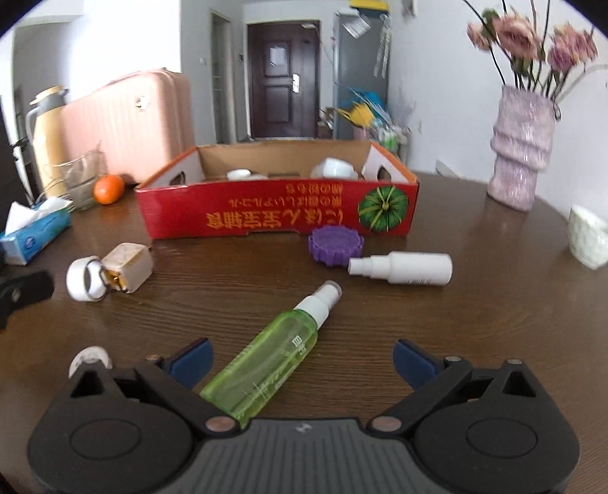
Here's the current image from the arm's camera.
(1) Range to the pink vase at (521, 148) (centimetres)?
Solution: 36.5cm
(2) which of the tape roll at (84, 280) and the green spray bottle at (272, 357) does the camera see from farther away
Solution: the tape roll
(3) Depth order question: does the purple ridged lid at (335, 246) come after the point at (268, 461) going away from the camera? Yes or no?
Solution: yes
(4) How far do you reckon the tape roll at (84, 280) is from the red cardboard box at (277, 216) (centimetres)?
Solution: 21.3cm
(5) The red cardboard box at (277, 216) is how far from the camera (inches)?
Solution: 12.0in
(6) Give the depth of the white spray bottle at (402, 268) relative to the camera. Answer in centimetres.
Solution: 23.9cm
